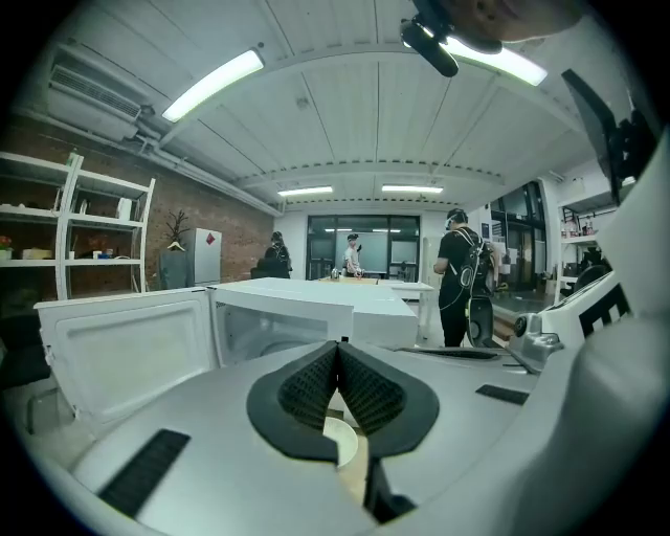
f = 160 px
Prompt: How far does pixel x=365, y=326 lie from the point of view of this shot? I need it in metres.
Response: Its depth is about 0.221 m.

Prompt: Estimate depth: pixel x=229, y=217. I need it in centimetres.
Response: I'd say 311.3 cm.

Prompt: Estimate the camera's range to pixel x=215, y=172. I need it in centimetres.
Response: Somewhere near 254.8 cm.

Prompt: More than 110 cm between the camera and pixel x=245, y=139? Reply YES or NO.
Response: YES

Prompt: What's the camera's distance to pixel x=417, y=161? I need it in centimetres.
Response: Its depth is about 229.9 cm.

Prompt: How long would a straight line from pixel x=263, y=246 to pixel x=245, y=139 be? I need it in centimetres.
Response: Approximately 302.5 cm.

